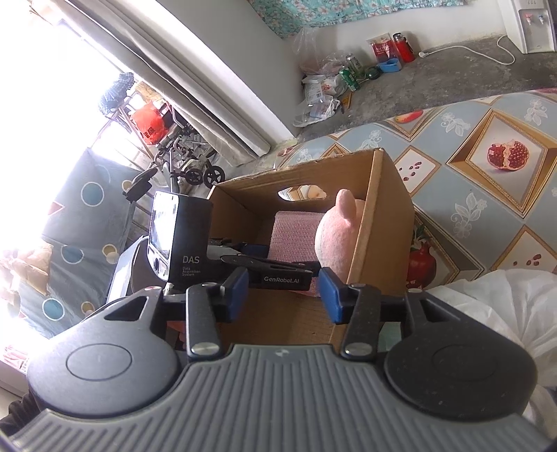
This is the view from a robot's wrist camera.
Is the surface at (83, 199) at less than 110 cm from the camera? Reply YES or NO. NO
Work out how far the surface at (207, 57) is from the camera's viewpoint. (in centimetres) It's 124.6 cm away.
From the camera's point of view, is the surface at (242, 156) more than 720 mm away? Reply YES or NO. YES
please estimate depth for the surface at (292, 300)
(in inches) Estimated at 13.6 in.
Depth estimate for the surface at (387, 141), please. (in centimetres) Approximately 41.6 cm.
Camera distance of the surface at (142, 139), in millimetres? Depth: 1964 mm.
